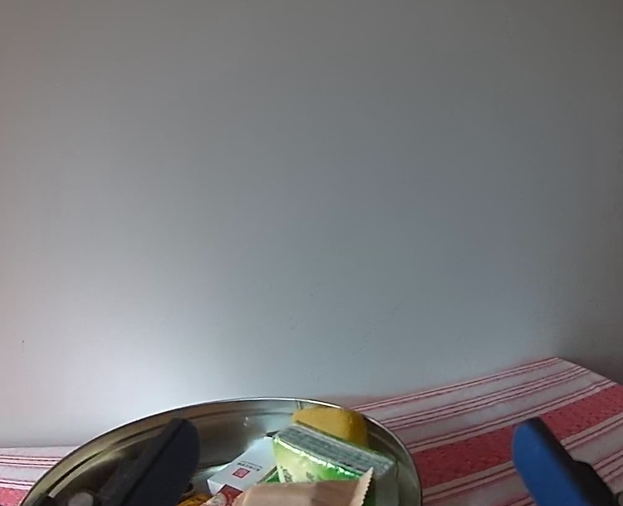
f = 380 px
depth from camera for the spot at pixel x=78, y=171
Answer in mm. -> 355
If I drew a straight line from the spot at pixel x=416, y=105 to the spot at pixel x=405, y=276, how long would it be, in mm? -> 197
Not the pixel distance, the real one: how far is the spot at pixel x=364, y=457 from the spot at pixel x=435, y=208, in mm? -> 301
Who is nearer to the camera, the spot at pixel x=364, y=457 or the spot at pixel x=108, y=386? -> spot at pixel x=364, y=457
